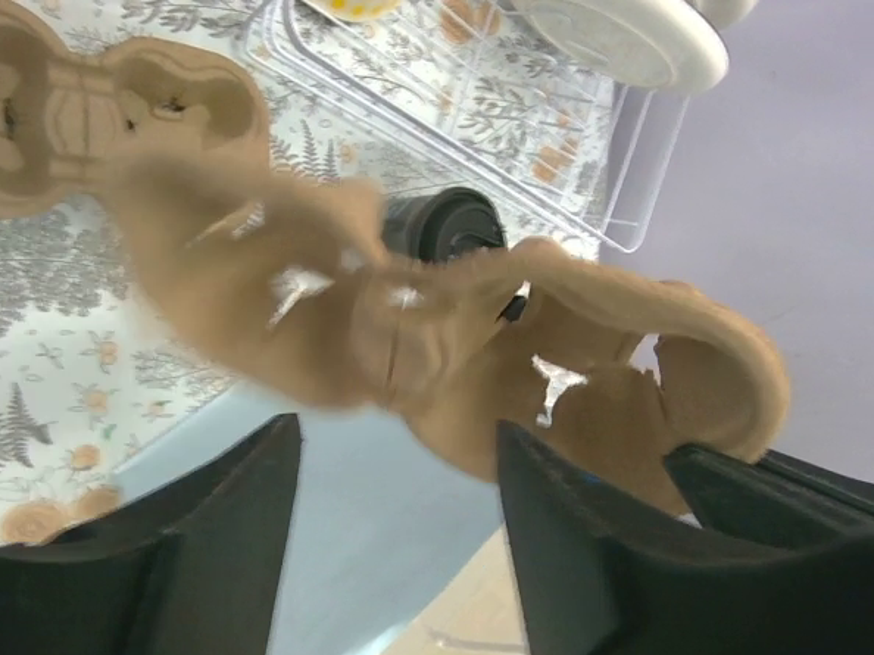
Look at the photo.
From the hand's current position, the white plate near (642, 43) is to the right.
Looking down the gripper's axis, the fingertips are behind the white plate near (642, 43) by 376 millimetres.
